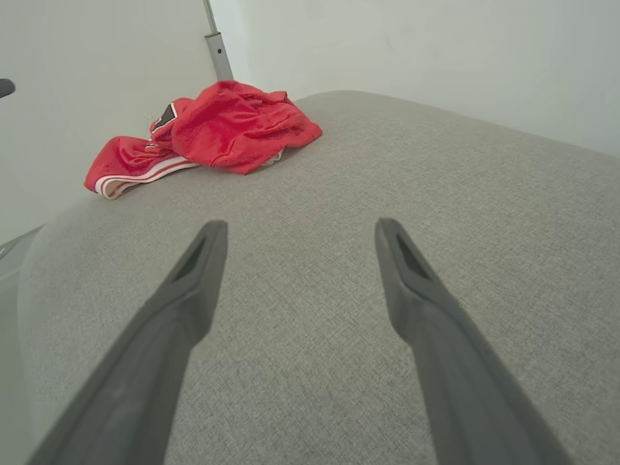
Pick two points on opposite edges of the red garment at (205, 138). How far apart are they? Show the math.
True size ≈ 24.4 cm
Endpoints: (88, 188), (292, 102)
Apparent size = sqrt((292 - 88)^2 + (188 - 102)^2) = 221 px
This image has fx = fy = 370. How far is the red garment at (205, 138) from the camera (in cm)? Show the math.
Depth = focal length * true size / apparent size = 370 * 24.4 / 221 = 40.9 cm
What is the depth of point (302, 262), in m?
0.257
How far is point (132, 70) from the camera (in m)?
0.926
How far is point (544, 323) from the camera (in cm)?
18.8
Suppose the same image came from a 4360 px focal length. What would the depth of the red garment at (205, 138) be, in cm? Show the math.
Depth = focal length * true size / apparent size = 4360 * 24.4 / 221 = 481.4 cm
